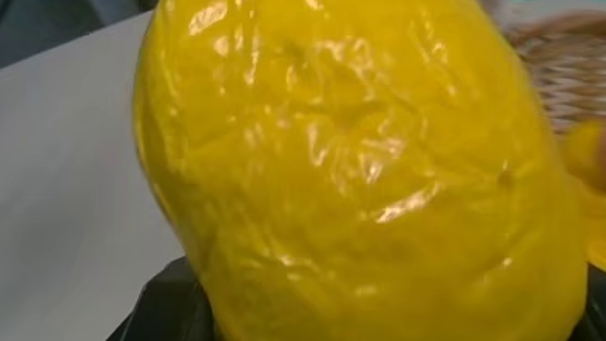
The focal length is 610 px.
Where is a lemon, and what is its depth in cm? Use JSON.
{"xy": [361, 184], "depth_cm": 6.0}
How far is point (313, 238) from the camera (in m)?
0.061
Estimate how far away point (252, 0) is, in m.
0.066
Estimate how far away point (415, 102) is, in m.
0.062
